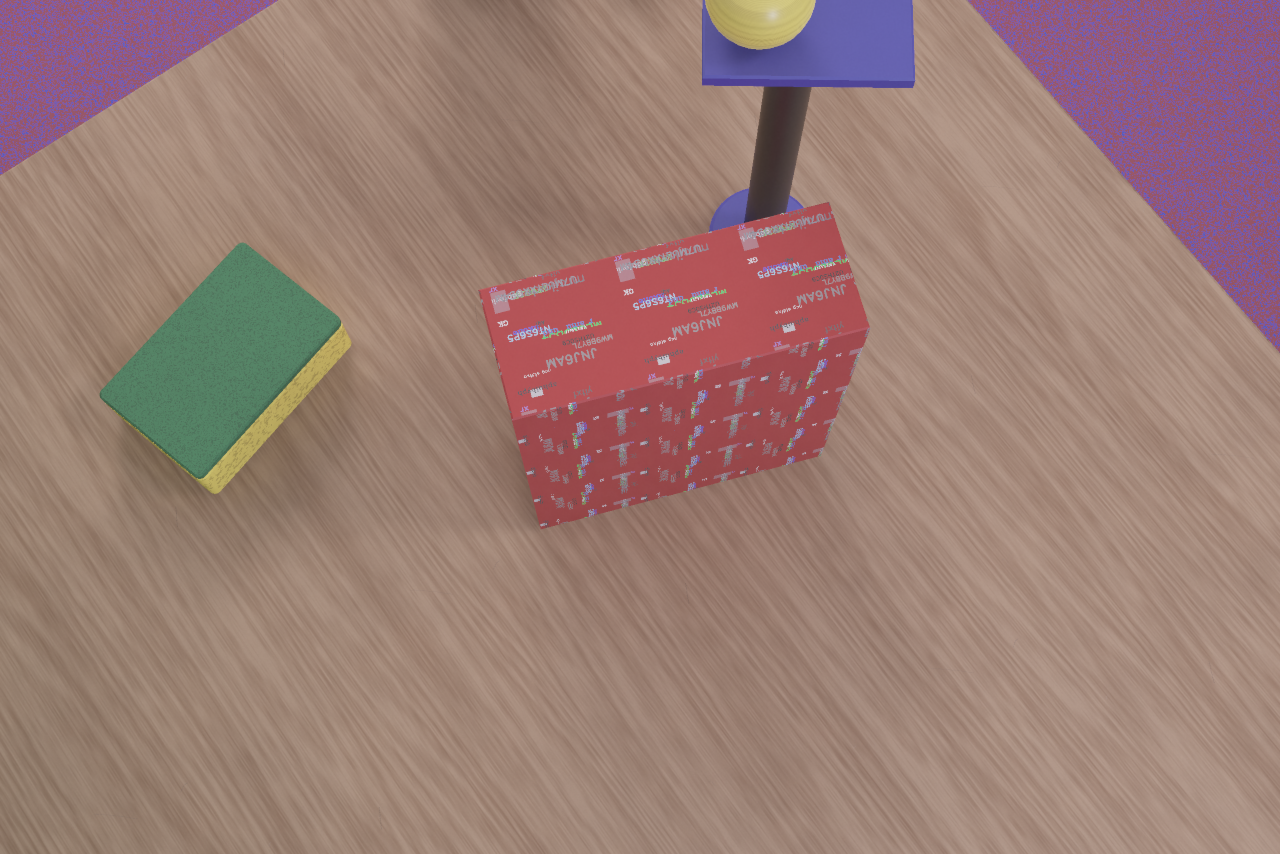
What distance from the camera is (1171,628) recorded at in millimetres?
881

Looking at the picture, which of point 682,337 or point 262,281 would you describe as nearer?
point 682,337

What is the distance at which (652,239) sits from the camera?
94.1cm

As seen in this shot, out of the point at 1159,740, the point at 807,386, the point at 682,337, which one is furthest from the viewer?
the point at 1159,740

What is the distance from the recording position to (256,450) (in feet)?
2.970

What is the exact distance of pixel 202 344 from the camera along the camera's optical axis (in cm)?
88.3

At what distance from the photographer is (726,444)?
82.9 centimetres

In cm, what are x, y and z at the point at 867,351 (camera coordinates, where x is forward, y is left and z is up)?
(92.3, -12.4, 4.1)

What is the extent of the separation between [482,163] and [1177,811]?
0.507m

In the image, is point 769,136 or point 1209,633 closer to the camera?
point 769,136

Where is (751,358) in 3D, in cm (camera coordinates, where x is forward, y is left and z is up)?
(70.5, -4.6, 2.9)

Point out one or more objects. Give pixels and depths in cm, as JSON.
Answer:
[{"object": "box", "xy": [677, 362], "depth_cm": 70.4}]

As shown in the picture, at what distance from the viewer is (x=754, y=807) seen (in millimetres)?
856

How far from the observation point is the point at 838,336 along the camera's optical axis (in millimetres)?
707

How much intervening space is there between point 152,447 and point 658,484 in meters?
0.275

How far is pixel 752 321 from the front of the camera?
70.9cm

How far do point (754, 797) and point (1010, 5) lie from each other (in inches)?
49.18

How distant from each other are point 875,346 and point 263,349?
32.7cm
